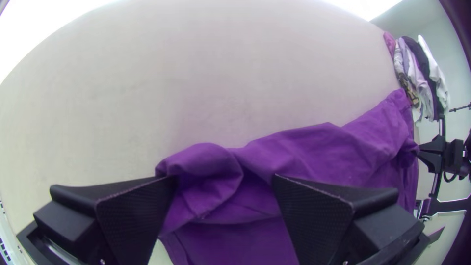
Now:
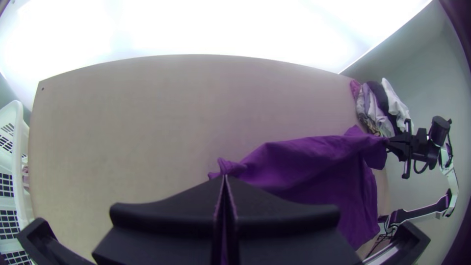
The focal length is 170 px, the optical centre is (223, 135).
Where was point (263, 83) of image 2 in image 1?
[284, 16]
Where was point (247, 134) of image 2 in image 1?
[266, 103]
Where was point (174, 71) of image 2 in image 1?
[129, 14]
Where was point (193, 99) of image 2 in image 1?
[157, 49]
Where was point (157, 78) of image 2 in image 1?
[101, 33]
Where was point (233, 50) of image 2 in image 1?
out of view
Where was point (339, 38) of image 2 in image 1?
out of view
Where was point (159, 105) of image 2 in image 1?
[100, 73]
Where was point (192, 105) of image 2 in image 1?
[155, 60]
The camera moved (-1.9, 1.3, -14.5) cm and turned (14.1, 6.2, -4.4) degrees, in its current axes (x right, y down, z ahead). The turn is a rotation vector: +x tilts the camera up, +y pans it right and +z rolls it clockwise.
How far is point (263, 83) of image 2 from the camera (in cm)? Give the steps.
Same point in image 1: (284, 16)
Lens distortion: too large to triangulate
Depth by eye ≈ 36.5 cm
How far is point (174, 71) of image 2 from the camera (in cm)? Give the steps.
Same point in image 1: (129, 14)
Lens distortion: too large to triangulate
Depth by eye ≈ 29.5 cm
